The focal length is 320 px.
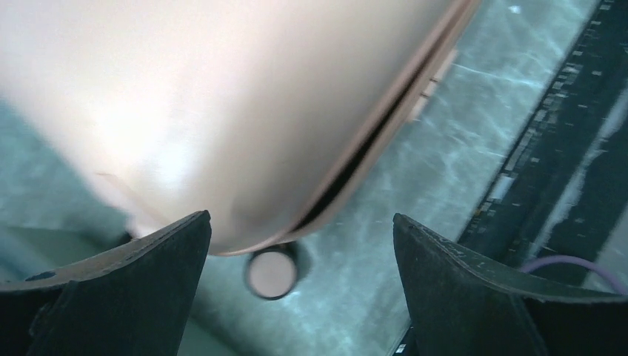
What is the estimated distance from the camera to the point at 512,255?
0.336 m

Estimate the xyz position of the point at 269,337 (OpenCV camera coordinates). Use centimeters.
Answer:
(-5.0, 18.1, 36.5)

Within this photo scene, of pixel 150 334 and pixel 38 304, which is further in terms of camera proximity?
pixel 150 334

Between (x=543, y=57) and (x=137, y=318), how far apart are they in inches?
17.76

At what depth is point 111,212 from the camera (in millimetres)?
414

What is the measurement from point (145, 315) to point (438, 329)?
0.086m

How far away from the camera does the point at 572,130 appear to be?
34.4 cm

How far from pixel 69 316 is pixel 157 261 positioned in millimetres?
36

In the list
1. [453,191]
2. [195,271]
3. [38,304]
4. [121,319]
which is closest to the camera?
[38,304]

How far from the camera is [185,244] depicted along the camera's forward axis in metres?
0.120

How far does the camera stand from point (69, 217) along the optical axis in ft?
1.384

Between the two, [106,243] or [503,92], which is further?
[106,243]

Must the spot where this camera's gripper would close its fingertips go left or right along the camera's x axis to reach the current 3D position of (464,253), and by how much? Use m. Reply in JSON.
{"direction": "right", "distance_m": 0.052}

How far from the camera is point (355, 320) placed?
35.4cm

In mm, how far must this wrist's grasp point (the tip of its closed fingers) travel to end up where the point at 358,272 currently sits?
235

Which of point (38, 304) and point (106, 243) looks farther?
point (106, 243)

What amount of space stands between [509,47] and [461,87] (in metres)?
0.071

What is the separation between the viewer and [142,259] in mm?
90

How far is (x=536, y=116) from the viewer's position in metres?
0.353

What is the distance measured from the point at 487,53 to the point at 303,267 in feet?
1.080

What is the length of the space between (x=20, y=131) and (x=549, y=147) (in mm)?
684

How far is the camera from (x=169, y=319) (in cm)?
10.7

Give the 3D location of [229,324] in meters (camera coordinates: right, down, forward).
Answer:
(-0.098, 0.169, 0.373)

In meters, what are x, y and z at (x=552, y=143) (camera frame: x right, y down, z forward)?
(0.262, -0.040, 0.346)

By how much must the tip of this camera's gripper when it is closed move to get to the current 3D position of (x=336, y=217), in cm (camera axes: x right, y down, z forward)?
(3.3, 2.6, 22.2)

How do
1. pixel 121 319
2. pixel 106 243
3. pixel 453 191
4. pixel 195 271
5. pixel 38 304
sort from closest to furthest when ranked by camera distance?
pixel 38 304, pixel 121 319, pixel 195 271, pixel 453 191, pixel 106 243

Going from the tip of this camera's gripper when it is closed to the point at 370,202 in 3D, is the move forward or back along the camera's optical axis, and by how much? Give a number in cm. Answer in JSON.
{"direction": "forward", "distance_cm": 21.9}
